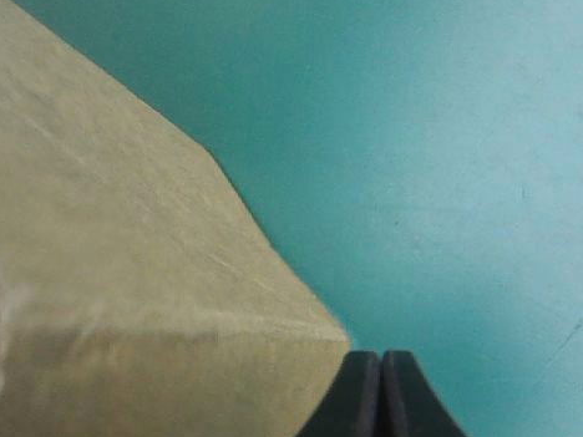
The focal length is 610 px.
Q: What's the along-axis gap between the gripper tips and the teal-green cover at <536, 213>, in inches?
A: 5.0
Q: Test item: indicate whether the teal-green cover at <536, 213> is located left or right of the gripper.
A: right
